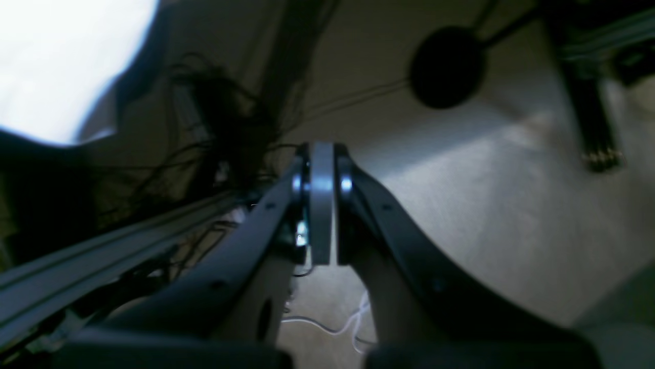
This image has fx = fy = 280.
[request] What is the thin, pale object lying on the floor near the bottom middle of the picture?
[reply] A white cable or cord
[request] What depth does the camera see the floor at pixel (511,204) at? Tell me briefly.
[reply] It's about 82.8 cm away.
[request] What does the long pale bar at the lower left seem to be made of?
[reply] It seems to be made of metal.
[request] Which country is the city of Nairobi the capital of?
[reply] Kenya
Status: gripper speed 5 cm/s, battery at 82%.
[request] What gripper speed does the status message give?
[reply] 5 cm/s
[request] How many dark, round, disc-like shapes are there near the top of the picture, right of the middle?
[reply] There is one dark round shape.
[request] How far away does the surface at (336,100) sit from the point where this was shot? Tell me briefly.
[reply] The camera is 80.4 cm from the surface at (336,100).
